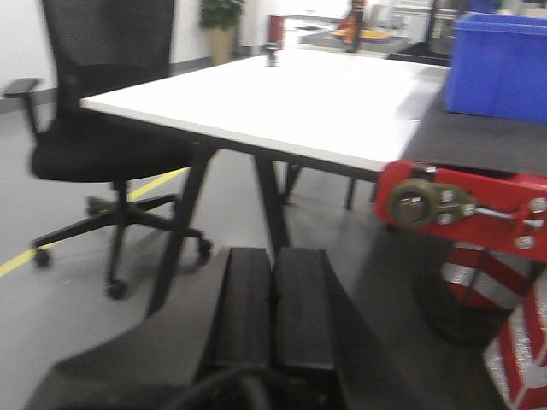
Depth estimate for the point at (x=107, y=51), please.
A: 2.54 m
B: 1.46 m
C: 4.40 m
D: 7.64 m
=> B
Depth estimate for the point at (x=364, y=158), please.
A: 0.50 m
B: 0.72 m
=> B
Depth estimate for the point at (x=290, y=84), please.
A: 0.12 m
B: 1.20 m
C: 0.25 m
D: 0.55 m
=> B
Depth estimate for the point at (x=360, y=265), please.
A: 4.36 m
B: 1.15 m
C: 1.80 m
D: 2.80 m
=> C
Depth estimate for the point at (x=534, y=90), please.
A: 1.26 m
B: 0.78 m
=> B
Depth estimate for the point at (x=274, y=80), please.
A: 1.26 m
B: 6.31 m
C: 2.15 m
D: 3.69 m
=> A
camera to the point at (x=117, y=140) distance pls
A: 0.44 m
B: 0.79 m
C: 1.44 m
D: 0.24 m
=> C
